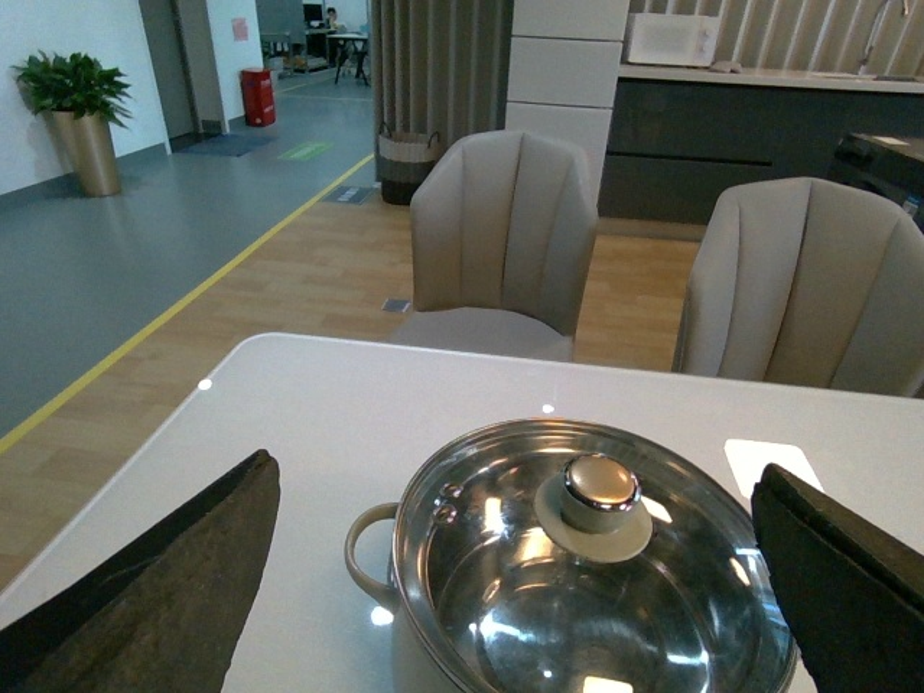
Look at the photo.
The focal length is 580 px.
From the wrist cam's viewpoint, getting the tool on the pot at (514,578) means going down.
Counting only the direction the gripper points, the pot at (514,578) is ahead of the jaw tips by 21.4 centimeters.
